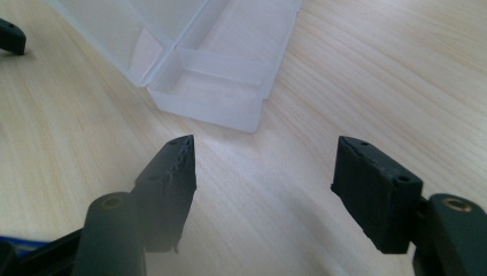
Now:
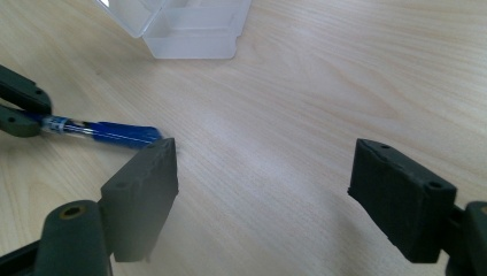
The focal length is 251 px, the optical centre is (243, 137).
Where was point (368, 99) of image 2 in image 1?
out of view
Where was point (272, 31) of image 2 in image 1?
hidden
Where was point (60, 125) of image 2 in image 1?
moved
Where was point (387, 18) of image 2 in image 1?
out of view
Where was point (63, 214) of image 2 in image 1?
on the gripper
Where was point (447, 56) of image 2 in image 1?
out of view
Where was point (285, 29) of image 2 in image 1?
hidden
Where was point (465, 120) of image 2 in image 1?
out of view
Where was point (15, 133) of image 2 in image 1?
moved
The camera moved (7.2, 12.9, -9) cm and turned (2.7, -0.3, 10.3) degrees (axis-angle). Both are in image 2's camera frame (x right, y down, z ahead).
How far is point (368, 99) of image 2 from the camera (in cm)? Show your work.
Same point in image 1: out of view, so can't triangulate
Depth ≈ 15.3 cm
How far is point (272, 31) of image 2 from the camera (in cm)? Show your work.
Same point in image 1: hidden, so can't triangulate
Depth ≈ 20.5 cm
